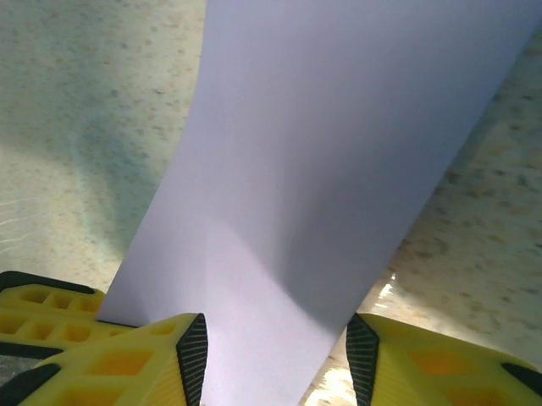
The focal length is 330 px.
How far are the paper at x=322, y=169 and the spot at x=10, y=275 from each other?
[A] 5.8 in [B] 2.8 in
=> [A] 5.8 in
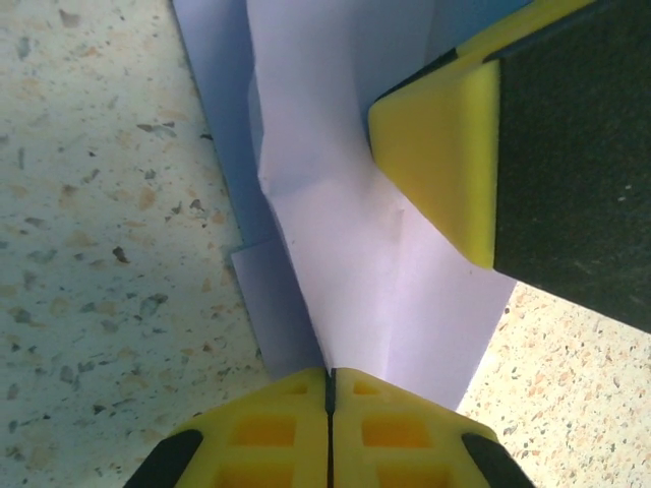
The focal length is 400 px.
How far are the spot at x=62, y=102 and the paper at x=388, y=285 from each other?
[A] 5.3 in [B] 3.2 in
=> [B] 3.2 in
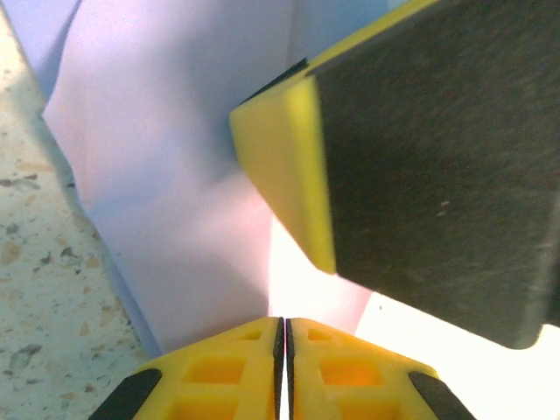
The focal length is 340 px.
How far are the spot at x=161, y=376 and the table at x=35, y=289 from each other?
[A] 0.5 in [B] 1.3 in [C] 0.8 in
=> [B] 1.3 in
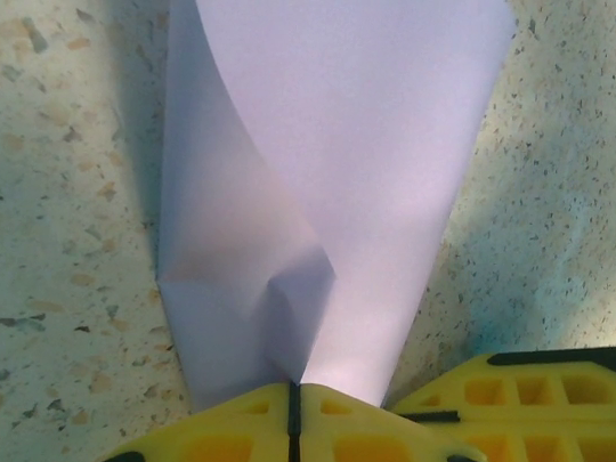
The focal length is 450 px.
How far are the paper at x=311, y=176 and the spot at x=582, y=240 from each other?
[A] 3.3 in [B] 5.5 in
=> [B] 5.5 in
